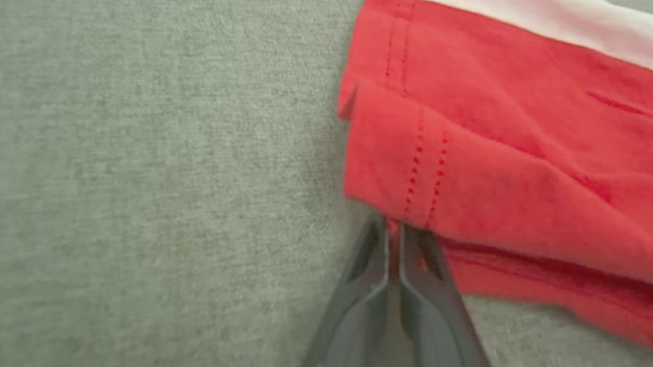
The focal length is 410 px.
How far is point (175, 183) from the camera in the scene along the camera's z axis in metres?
0.090

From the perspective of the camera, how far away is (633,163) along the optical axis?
0.121 meters

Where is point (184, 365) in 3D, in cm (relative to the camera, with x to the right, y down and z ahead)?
(-2.4, 3.1, 7.2)

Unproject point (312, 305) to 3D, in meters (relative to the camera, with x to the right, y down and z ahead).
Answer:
(-0.003, 0.024, 0.080)

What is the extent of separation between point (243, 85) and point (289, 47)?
20 millimetres

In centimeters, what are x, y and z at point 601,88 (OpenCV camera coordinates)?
(10.6, -3.7, 14.2)

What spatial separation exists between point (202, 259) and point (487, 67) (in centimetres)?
10.8

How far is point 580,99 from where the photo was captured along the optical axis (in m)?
0.136

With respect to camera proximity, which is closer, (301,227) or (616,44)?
(301,227)

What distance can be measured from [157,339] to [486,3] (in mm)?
154

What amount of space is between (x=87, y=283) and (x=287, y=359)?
0.038m

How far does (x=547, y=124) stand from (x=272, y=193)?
93 millimetres

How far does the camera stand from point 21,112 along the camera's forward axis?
3.72 inches

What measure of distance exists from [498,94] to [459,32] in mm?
31

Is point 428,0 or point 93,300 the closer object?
point 93,300

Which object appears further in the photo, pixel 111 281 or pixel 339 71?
pixel 339 71

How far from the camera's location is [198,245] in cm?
8.3

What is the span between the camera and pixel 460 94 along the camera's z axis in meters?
0.121

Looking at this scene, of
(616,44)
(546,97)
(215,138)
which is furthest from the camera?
(616,44)

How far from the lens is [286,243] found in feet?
0.281

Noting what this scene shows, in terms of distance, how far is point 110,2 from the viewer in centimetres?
11.8

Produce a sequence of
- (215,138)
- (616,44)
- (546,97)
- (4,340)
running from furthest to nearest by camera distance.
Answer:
(616,44)
(546,97)
(215,138)
(4,340)

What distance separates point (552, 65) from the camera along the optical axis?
14.3 cm
